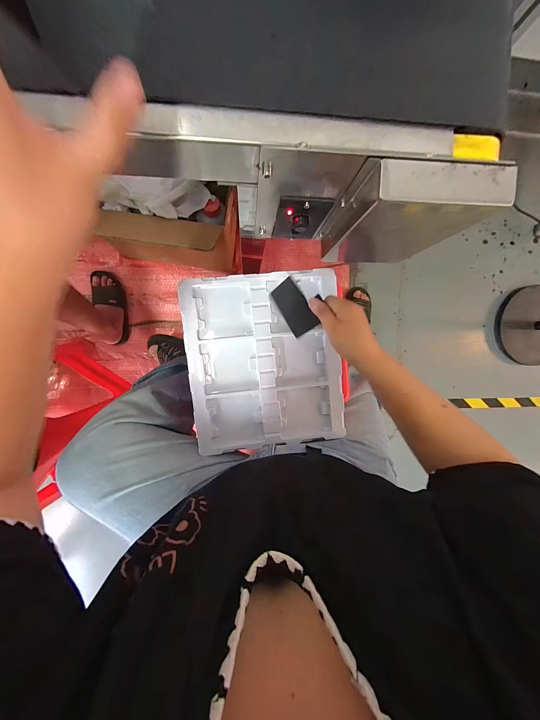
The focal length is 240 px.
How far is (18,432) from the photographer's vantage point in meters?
0.185

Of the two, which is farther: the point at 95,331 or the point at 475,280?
the point at 475,280

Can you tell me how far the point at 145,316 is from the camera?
90.7cm

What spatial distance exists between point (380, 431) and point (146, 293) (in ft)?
2.853

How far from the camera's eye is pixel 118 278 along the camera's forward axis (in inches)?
33.82

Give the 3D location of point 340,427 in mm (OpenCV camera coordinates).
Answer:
(136, 130, 472)

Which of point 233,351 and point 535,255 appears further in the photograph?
point 535,255

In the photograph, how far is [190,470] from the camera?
425 millimetres

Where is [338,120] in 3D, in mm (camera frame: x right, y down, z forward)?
(54, -190, 194)

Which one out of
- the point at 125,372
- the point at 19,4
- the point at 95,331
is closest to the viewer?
the point at 19,4

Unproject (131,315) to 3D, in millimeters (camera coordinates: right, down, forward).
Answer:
(-509, -164, 901)

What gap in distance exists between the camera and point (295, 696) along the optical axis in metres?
0.135

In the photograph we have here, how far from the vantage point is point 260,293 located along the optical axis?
43.2 cm

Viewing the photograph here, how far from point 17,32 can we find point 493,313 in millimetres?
1412

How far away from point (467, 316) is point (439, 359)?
0.216 meters

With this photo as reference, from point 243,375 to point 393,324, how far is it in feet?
2.627

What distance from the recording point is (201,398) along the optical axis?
44.4cm

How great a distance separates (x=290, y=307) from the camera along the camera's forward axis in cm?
39.5

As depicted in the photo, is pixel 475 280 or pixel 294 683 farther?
pixel 475 280

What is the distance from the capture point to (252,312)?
43.6 cm

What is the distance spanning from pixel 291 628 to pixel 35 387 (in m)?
0.256

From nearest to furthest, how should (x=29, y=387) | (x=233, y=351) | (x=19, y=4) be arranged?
(x=19, y=4)
(x=29, y=387)
(x=233, y=351)

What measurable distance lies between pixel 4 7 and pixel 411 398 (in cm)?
41.1
